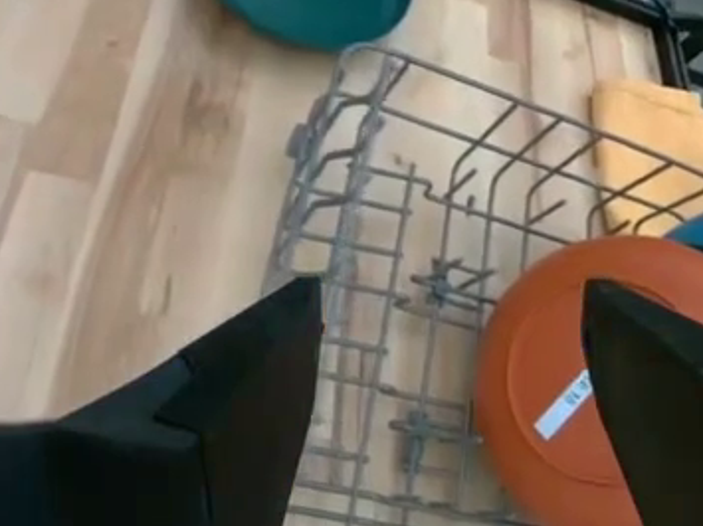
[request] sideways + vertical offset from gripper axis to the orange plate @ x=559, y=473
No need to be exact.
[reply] 3 in to the right / 9 in down
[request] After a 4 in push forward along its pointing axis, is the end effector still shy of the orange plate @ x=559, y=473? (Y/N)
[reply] Y
